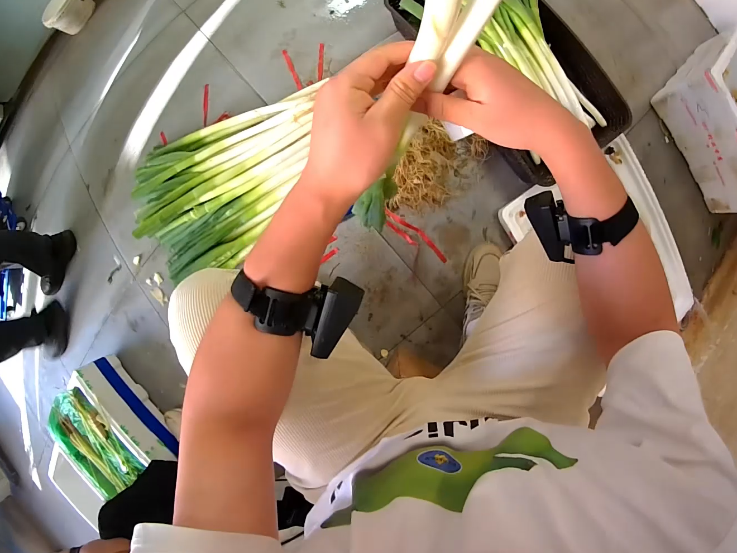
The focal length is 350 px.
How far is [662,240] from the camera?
2.352 feet

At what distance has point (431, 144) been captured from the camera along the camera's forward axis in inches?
28.01

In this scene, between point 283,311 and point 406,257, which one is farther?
point 406,257

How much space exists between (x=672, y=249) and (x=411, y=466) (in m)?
0.976

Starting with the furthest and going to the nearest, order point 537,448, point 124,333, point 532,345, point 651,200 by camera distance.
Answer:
point 124,333, point 651,200, point 532,345, point 537,448

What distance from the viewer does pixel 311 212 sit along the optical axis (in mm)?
246

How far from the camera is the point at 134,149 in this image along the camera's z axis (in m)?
0.797

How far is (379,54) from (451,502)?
0.377 meters

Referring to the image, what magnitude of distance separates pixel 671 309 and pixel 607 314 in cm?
7.6

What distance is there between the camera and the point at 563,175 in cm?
24.8

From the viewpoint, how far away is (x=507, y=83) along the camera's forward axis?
21.8 centimetres

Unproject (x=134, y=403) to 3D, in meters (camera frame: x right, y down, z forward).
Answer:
(-0.661, 0.353, 0.754)

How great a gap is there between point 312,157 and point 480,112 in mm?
133

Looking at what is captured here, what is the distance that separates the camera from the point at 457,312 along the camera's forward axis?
791 mm

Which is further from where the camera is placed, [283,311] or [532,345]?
[532,345]

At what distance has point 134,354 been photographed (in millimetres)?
852

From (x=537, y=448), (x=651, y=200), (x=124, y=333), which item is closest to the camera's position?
(x=537, y=448)

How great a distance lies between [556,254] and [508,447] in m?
0.203

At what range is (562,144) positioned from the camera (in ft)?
0.763

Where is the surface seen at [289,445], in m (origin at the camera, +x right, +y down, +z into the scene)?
(-0.099, 0.208, 0.380)

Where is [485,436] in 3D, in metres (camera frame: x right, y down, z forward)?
(0.134, 0.188, 0.355)

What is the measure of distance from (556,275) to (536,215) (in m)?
0.107
